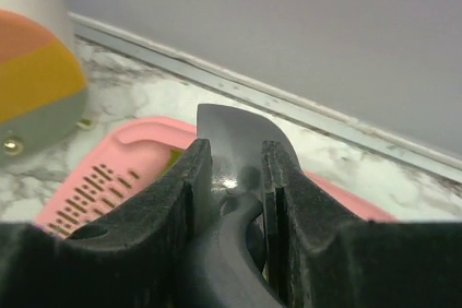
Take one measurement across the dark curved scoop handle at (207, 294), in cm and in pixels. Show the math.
Real size ≈ 1.9 cm
Edge pixels: (175, 305), (262, 277)
Apparent size = √((262 - 175)² + (305 - 277)²) = 91 px
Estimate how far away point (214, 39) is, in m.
0.572
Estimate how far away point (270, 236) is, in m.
0.114
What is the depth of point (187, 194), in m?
0.107
